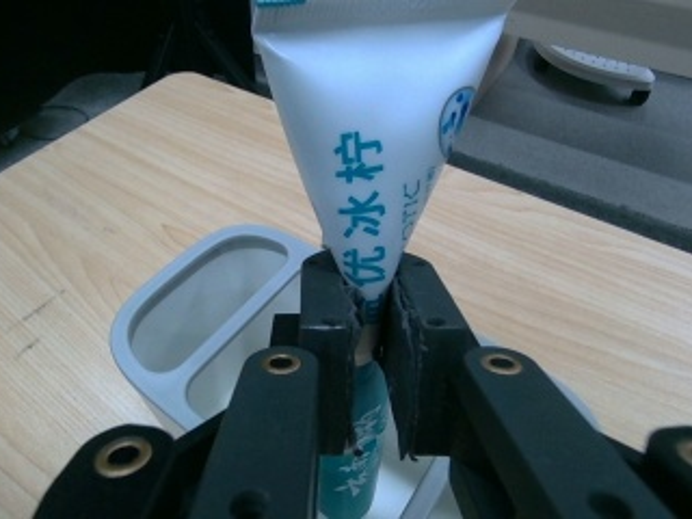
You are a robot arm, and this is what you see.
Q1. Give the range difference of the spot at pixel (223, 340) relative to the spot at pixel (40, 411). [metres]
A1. -0.092 meters

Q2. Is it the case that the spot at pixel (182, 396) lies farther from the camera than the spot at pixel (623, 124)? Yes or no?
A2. no

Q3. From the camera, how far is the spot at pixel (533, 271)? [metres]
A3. 0.324 meters

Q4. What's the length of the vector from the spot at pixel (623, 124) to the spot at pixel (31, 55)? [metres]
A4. 1.789 meters

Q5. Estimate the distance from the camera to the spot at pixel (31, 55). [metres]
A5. 1.279 meters

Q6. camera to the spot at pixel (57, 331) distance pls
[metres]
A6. 0.277 meters

